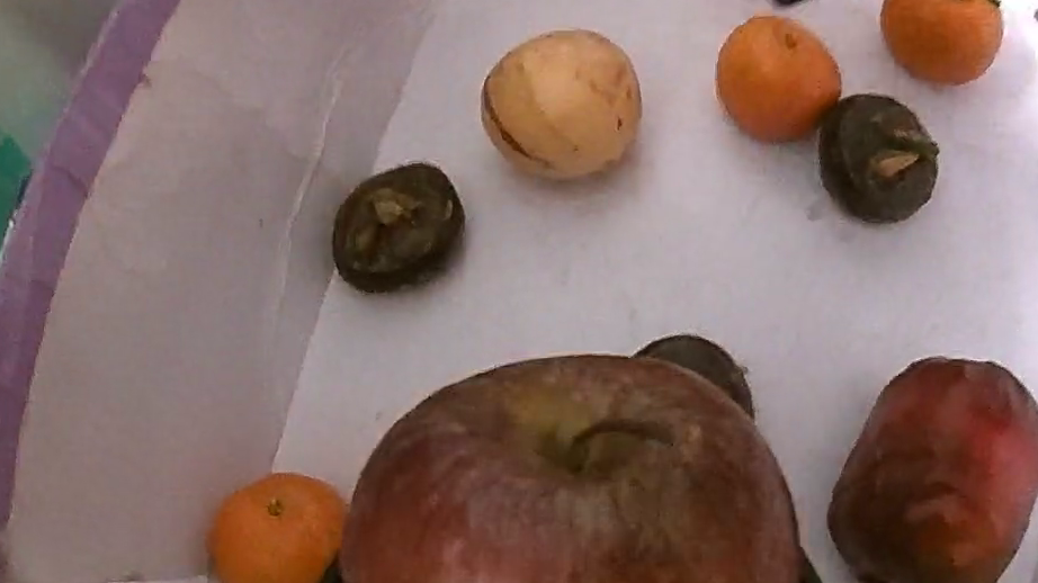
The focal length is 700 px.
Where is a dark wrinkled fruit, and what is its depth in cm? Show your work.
Position in the image: (395, 235)
Edges: (332, 250), (462, 207)
Apparent size = √((462 - 332)² + (250 - 207)²) = 137 px
True size ≈ 4.1 cm
Depth = focal length × true size / apparent size = 700 × 4.1 / 137 = 20.9 cm
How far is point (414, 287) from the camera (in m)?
0.21
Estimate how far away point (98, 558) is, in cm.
12.4
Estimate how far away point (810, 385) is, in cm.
19.6
